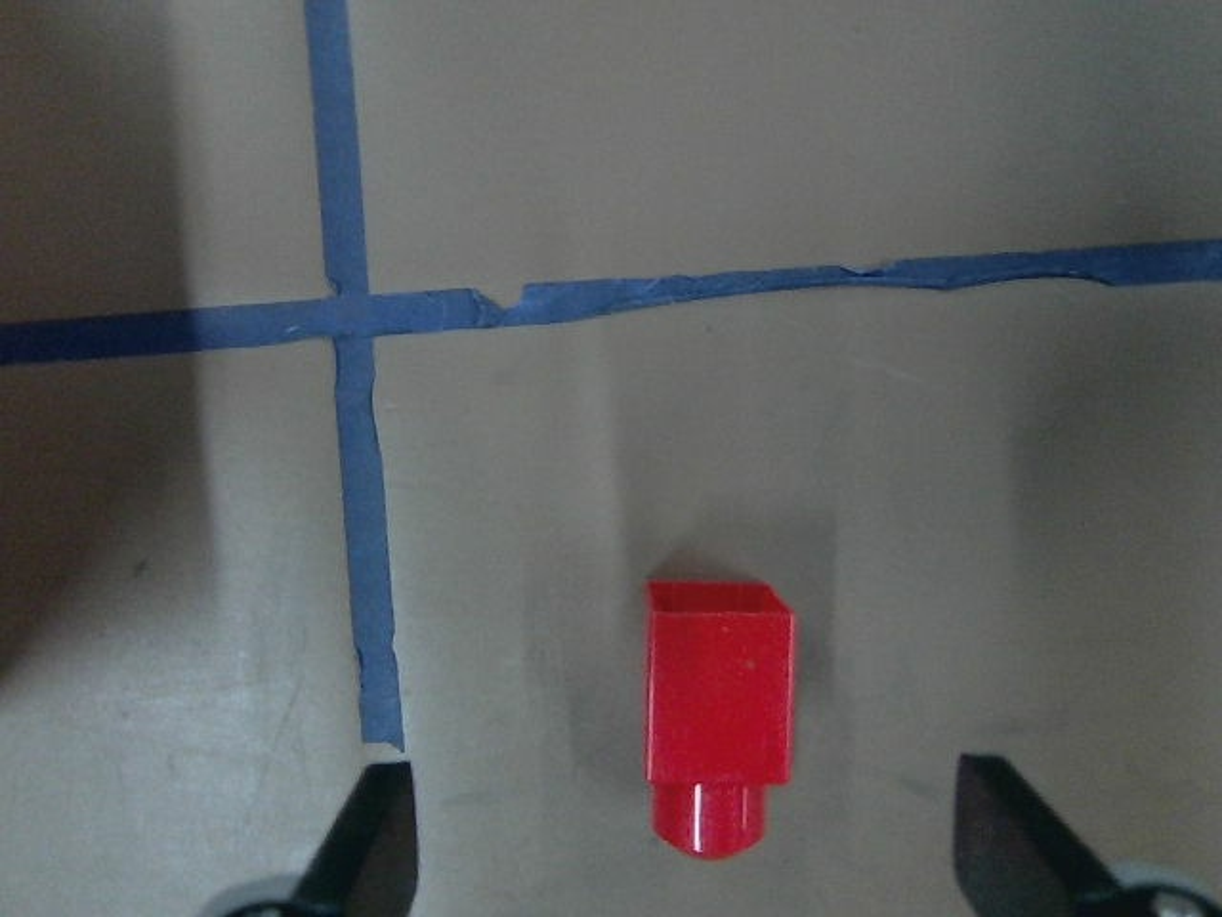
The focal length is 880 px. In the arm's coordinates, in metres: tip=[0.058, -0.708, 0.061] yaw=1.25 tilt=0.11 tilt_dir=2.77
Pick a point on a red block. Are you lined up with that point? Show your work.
Red block: at (718, 669)
Spot straight below the gripper: (672, 740)
Offset right in the picture ≈ 0.010 m
Offset up in the picture ≈ 0.015 m
Picture right, in the arm's axes = (cos(yaw), sin(yaw)) = (cos(1.25), sin(1.25)) = (0.315, 0.949)
Picture up, in the arm's axes = (-sin(yaw), cos(yaw)) = (-0.949, 0.315)
Move = offset right · picture right + offset up · picture up = 0.010 · (0.315, 0.949) + 0.015 · (-0.949, 0.315) = (-0.011, 0.014) m
Goal = tip + move = (0.058, -0.708) + (-0.011, 0.014) = (0.047, -0.694) m
Length of the move = √((-0.011)² + 0.014²) = 0.018 m
Lined up (within 0.02 m)? 0.018 < 0.02, so yes
